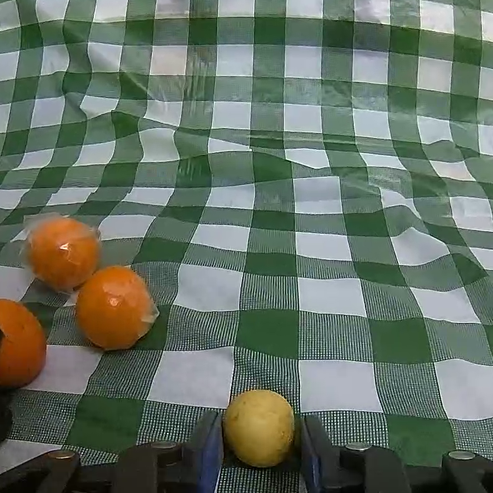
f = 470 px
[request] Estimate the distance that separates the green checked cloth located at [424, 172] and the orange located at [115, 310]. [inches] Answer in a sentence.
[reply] Between the green checked cloth located at [424, 172] and the orange located at [115, 310], the distance is 10.7 inches.
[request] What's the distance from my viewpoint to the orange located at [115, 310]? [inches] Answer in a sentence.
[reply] The camera sees the orange located at [115, 310] at a depth of 7.4 inches.
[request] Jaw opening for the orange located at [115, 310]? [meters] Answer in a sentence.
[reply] The orange located at [115, 310] is approximately 0.035 meters in width.
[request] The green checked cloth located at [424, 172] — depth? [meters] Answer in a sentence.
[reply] The green checked cloth located at [424, 172] is at a depth of 0.346 meters.
